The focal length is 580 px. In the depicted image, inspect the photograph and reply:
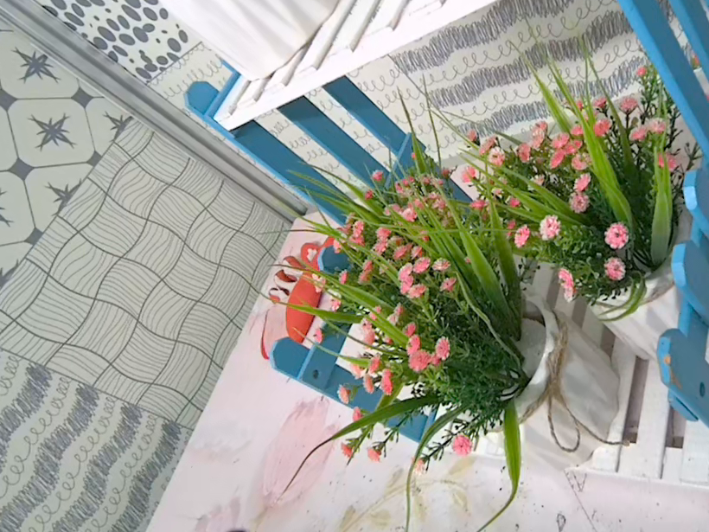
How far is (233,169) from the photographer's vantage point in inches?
38.66

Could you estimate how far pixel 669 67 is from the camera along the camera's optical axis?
8.34 inches

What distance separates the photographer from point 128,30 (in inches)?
32.48

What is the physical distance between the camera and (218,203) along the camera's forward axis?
3.199ft

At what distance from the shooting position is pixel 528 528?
15.71 inches

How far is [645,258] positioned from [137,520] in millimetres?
757

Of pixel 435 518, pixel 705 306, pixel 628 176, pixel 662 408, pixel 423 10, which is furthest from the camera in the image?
pixel 435 518

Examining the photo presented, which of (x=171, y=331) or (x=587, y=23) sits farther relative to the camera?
(x=171, y=331)

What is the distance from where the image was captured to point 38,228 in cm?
83.9

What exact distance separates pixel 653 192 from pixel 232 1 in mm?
237

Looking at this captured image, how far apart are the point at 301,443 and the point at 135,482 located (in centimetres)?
29.8

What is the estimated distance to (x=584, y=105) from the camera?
290mm

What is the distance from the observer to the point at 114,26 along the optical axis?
83.3 centimetres

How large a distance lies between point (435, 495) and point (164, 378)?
514 millimetres

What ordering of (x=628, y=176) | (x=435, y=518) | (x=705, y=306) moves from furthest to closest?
(x=435, y=518)
(x=628, y=176)
(x=705, y=306)

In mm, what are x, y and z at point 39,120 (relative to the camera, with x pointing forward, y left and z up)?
(856, 365, 171)

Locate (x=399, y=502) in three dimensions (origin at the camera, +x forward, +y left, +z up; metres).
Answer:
(0.510, -0.043, -0.183)

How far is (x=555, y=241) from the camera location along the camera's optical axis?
0.28 m

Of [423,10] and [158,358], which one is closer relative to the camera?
[423,10]

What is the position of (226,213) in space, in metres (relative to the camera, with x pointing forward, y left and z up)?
(0.979, 0.177, 0.078)

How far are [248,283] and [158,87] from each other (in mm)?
286

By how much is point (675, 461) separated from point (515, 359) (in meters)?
0.12

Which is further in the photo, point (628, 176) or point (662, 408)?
point (662, 408)
